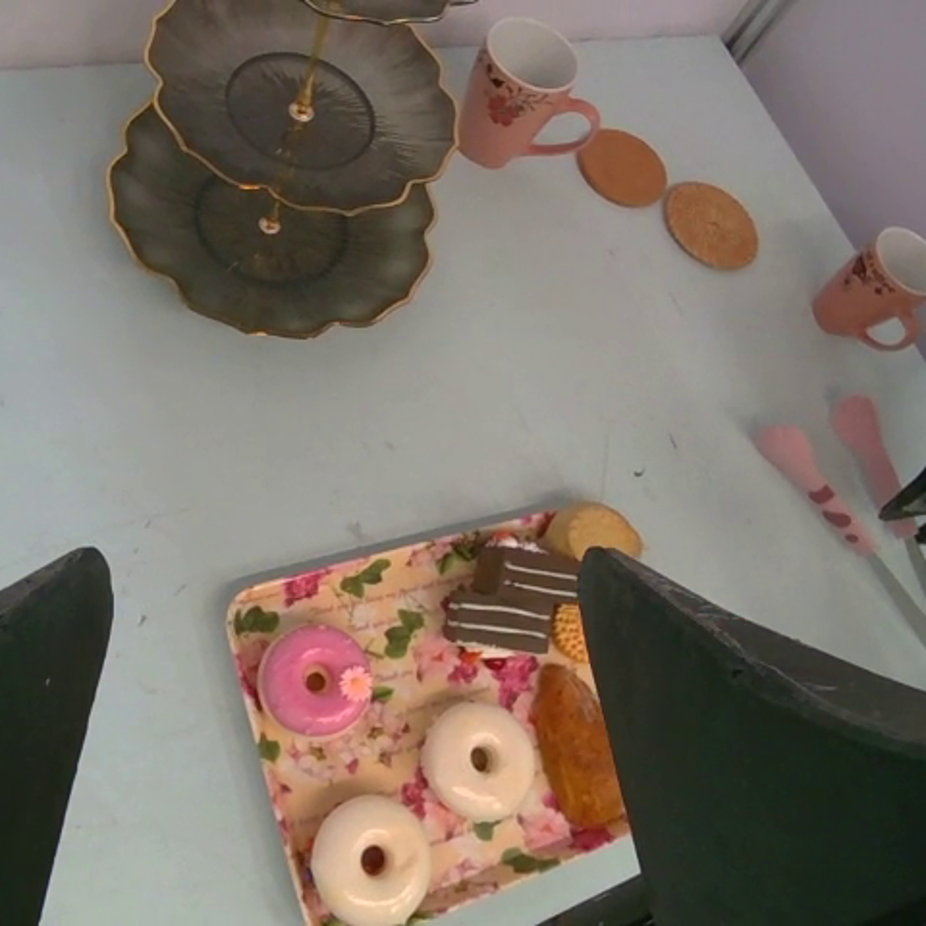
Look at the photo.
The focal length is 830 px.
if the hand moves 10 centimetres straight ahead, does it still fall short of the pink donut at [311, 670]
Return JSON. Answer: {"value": true}
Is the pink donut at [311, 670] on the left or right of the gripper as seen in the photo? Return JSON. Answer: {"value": "left"}
